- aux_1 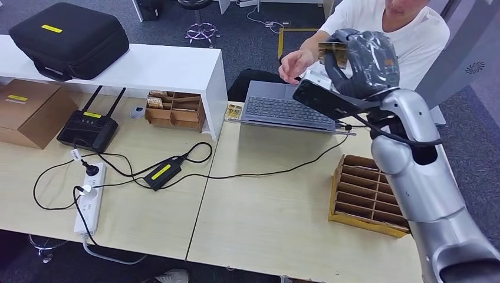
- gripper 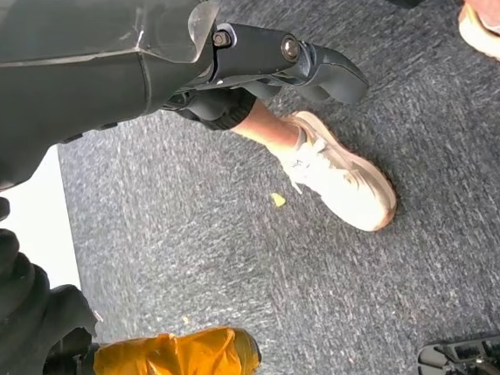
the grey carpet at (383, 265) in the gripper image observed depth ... 53.8 cm
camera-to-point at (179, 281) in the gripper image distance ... 83.5 cm
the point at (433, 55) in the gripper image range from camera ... 49.9 cm
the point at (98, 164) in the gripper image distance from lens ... 106.9 cm
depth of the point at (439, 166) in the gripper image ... 49.2 cm
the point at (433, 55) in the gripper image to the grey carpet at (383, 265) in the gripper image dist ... 30.1 cm
